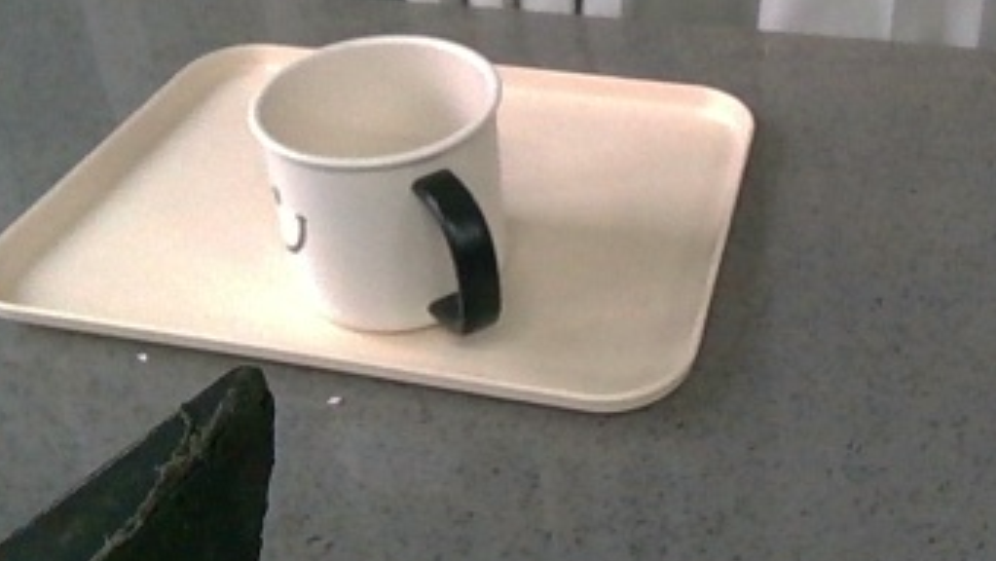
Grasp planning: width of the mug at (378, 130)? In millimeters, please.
around 82 mm

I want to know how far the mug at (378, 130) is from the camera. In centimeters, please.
around 47.7 cm

